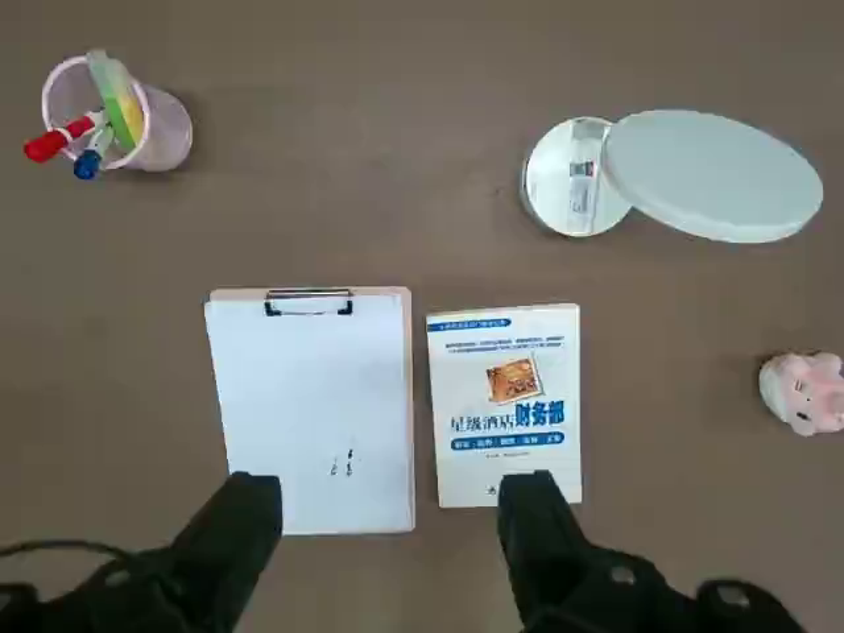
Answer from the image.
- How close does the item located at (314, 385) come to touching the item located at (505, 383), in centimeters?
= 2.0
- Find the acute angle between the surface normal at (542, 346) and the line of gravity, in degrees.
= 2
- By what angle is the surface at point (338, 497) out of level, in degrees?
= 1
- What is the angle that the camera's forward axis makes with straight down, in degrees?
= 13
